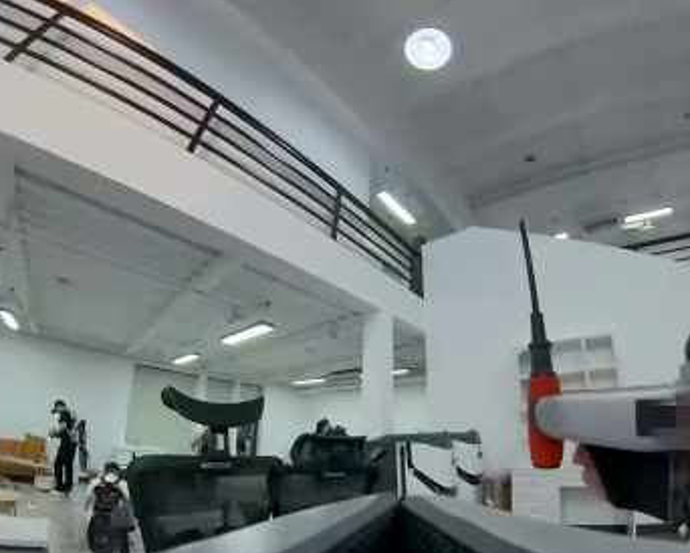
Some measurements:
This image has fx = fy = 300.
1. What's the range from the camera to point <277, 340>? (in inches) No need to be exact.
Roughly 191 in.
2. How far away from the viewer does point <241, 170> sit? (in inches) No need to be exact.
Roughly 103 in.
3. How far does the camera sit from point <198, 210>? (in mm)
2039 mm.
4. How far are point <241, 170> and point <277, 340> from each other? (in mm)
About 2946 mm.
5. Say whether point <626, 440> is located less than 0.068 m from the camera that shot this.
no
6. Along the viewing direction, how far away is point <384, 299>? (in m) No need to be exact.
It's 3.25 m away.
